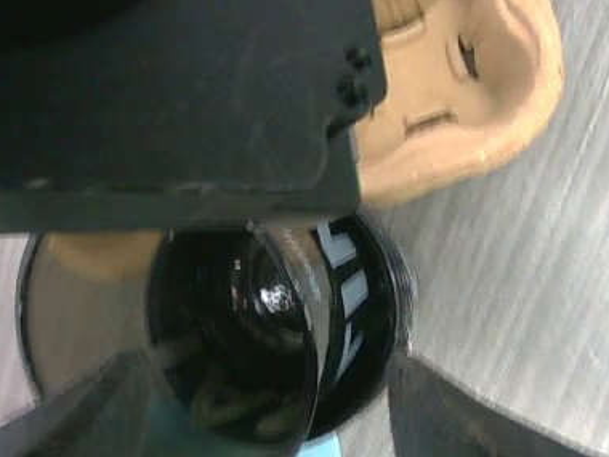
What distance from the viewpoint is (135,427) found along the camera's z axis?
5.28 inches

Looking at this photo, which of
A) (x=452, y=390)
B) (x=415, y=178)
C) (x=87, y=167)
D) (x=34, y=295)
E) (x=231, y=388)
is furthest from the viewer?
(x=415, y=178)

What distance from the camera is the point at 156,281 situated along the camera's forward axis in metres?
0.217

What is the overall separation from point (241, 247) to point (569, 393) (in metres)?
0.157

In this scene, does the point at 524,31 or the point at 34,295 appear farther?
the point at 524,31

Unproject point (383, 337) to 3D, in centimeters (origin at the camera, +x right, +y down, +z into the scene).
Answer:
(2.5, 3.5, 19.9)

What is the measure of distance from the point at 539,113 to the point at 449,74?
2.39 inches

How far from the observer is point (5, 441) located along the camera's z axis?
0.084 meters

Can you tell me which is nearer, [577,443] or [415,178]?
[415,178]

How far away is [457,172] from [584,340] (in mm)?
101

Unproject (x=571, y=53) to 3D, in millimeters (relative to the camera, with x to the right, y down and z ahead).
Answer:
(113, -73, 276)

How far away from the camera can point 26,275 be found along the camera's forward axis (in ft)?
0.548

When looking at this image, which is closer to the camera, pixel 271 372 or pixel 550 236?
pixel 271 372

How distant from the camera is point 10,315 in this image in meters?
0.382

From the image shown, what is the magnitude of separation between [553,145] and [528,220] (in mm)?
34

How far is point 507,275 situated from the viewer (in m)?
0.280

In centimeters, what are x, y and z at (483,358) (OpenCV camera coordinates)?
(8.0, 5.9, 28.2)

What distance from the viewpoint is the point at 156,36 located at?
51 mm

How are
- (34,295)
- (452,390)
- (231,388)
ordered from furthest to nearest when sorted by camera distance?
1. (231,388)
2. (34,295)
3. (452,390)

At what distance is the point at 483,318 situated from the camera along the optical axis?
0.283m

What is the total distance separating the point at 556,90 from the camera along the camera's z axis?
0.727 feet

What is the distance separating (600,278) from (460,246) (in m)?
0.059

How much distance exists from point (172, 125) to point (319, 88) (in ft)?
0.061
